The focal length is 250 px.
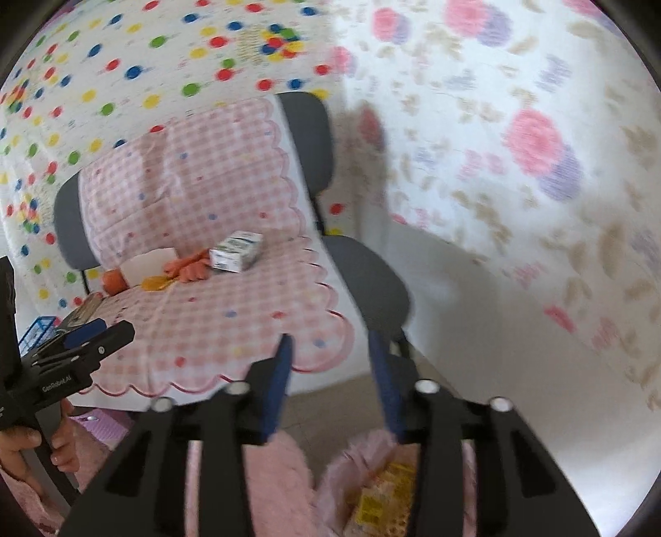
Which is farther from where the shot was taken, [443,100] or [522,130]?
[443,100]

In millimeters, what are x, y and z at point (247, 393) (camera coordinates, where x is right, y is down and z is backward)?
(-27, 37, -73)

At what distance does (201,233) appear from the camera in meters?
0.528

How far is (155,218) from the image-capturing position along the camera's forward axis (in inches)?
18.56

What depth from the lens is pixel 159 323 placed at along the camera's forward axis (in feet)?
1.093

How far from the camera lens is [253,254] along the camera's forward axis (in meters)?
0.491

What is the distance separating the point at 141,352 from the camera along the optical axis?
11.11 inches

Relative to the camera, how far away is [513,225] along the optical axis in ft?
1.168

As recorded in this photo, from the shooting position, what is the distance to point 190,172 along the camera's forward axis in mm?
464

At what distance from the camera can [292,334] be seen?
0.304 meters

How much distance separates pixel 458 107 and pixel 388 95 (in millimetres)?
229

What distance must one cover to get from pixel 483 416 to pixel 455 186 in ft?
1.657

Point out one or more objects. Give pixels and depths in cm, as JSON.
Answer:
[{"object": "yellow packet", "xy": [384, 492], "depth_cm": 34.0}, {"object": "pink fuzzy bag", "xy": [343, 467], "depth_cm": 31.5}, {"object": "small white carton", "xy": [236, 251], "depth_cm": 47.1}]

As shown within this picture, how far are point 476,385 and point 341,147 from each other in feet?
2.731

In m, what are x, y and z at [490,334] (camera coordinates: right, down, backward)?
(0.360, 0.126, -0.479)

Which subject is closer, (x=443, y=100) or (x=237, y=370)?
(x=237, y=370)

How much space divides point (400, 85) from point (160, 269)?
72.0 cm

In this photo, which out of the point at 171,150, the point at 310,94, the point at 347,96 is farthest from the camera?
the point at 347,96
